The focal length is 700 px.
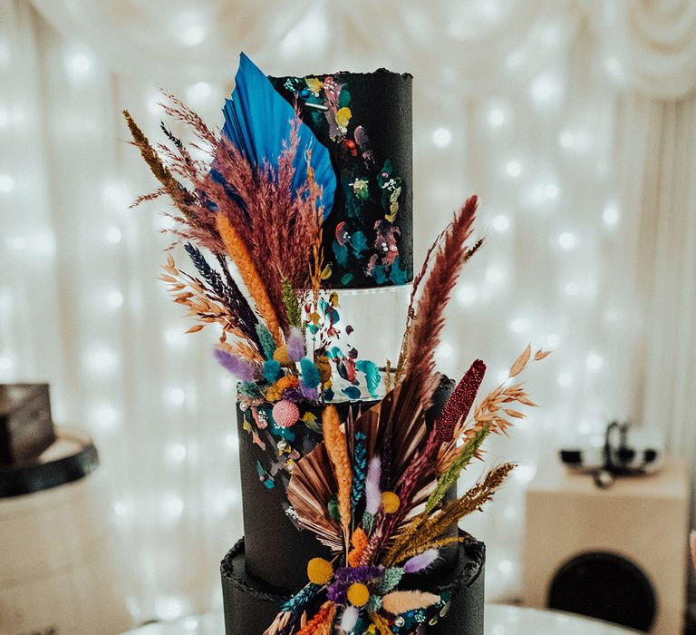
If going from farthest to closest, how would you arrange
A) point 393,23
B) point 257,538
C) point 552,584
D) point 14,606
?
point 552,584 → point 393,23 → point 14,606 → point 257,538

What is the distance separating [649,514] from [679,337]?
2.08 feet

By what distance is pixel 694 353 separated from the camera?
2.28 meters

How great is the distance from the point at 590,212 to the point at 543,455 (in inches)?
32.5

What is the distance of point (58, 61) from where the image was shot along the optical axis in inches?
69.6

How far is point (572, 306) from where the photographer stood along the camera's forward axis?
2348 mm

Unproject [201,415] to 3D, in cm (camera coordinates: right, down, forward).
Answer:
(-42, 28, 204)

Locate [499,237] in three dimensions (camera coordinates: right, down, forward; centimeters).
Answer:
(49, -26, 227)

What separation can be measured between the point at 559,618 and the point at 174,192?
995mm

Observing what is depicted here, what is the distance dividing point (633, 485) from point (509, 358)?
1.75 ft

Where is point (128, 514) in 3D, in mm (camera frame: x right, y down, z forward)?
(-628, 563, 2012)

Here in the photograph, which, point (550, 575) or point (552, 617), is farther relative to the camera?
point (550, 575)

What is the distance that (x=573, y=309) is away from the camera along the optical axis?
2350 mm

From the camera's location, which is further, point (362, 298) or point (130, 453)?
point (130, 453)

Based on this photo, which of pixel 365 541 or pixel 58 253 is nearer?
pixel 365 541

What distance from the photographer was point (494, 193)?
224 centimetres

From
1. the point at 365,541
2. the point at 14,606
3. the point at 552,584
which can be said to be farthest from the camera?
the point at 552,584

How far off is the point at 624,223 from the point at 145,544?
1.80 meters

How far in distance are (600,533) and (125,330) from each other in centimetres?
146

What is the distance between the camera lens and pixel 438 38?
5.74ft

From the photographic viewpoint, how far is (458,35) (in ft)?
5.74

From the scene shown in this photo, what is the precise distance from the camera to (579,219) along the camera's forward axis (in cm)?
230

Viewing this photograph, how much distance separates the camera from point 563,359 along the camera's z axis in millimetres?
2377
